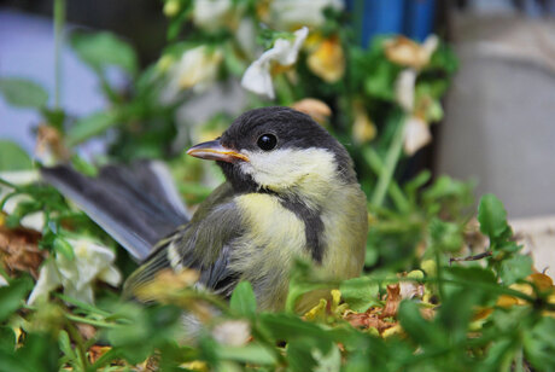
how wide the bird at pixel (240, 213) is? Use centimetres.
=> I'd say 4.3 cm.
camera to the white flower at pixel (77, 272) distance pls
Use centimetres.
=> Maybe 20.9 cm.
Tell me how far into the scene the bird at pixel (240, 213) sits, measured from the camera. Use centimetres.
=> Depth: 20.3 cm.
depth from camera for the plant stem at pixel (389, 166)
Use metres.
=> Its depth is about 0.273 m.
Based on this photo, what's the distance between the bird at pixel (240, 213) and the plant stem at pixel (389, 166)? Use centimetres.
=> Around 8.3 cm, point to point.
